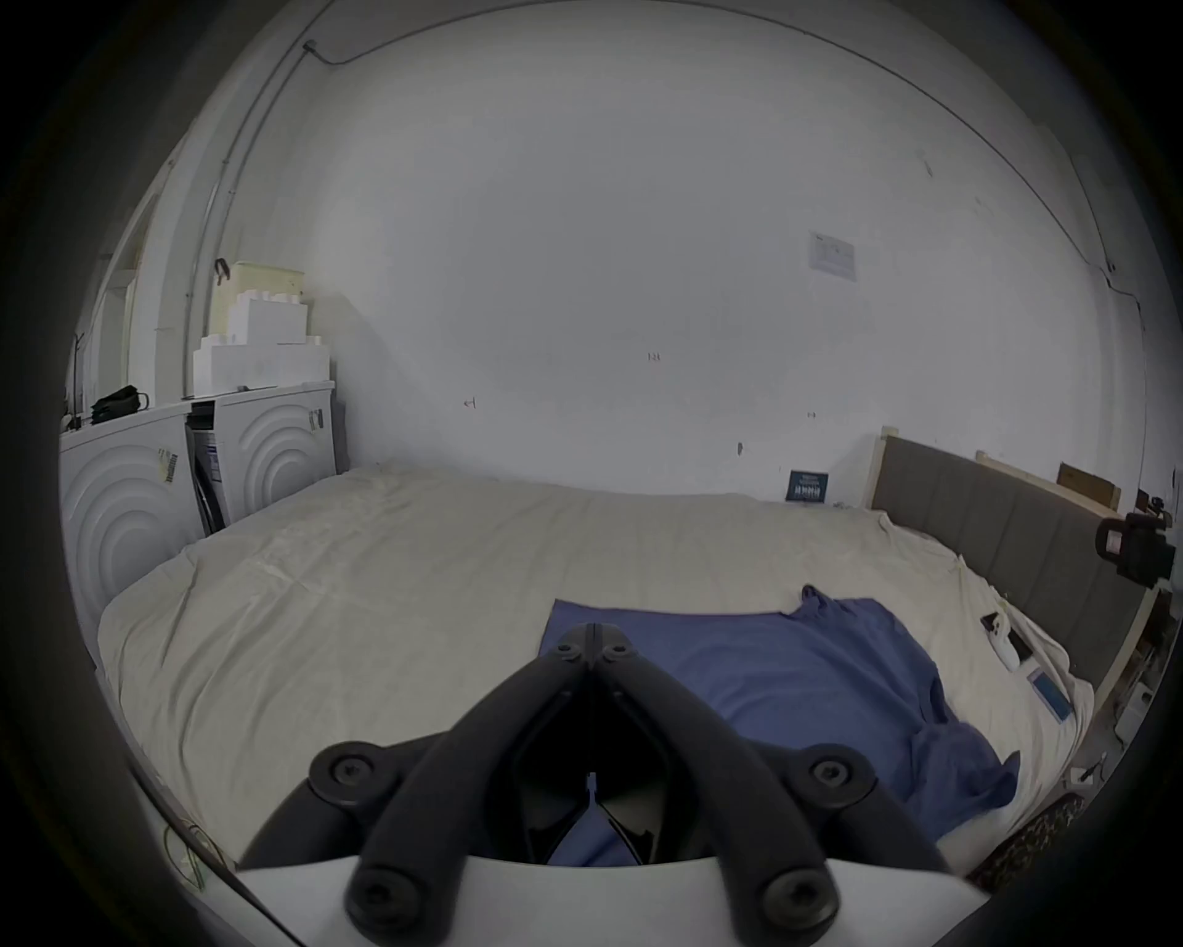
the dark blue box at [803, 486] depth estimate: 117.0cm
